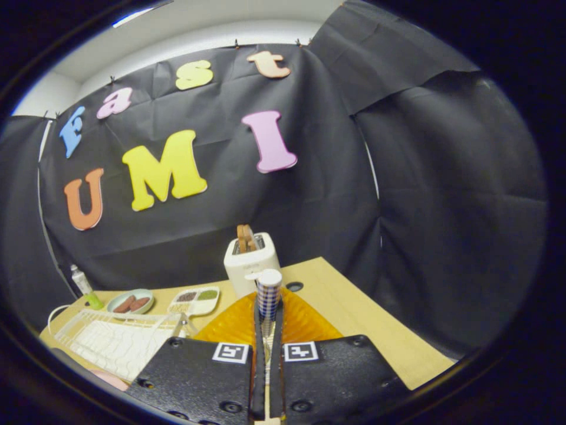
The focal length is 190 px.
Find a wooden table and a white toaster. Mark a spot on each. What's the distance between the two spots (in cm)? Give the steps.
Wooden table: at (358, 313), depth ≈ 33.3 cm
White toaster: at (250, 264), depth ≈ 39.9 cm
Offset in the image plane ≈ 26.7 cm
Depth offset = 39.9 − 33.3 = 6.6 cm
Distance = √(offset in the image plane² + depth offset²) = √(26.7² + 6.6²) = 27.5 cm
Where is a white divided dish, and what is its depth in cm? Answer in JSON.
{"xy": [194, 300], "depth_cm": 50.5}
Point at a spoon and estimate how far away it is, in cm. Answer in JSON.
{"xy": [269, 295], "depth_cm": 9.9}
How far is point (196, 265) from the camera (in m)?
0.718
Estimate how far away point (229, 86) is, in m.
0.649
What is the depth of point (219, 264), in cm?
73.5
